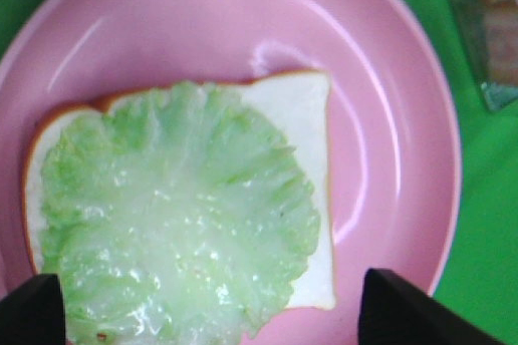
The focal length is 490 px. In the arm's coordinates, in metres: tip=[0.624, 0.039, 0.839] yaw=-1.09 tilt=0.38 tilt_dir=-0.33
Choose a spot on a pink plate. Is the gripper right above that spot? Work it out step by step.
Pink plate: at (134, 22)
Spot straight below the gripper: (150, 233)
Gap right in the image ≈ -0.004 m
Gap up in the image ≈ 0.085 m
Image right, in the arm's axes = (cos(yaw), sin(yaw)) = (cos(-1.09), sin(-1.09)) = (0.462, -0.887)
Image up, in the arm's axes = (-sin(yaw), cos(yaw)) = (0.887, 0.462)
Move = gap right * image right + gap up * image up = -0.004 * (0.462, -0.887) + 0.085 * (0.887, 0.462) = (0.074, 0.043) m
Target = tip + move = (0.624, 0.039) + (0.074, 0.043) = (0.698, 0.082) m
Distance to move = sqrt(0.074^2 + 0.043^2) = 0.086 m
Lined up (within 0.02 m)? 0.086 >= 0.02, so no
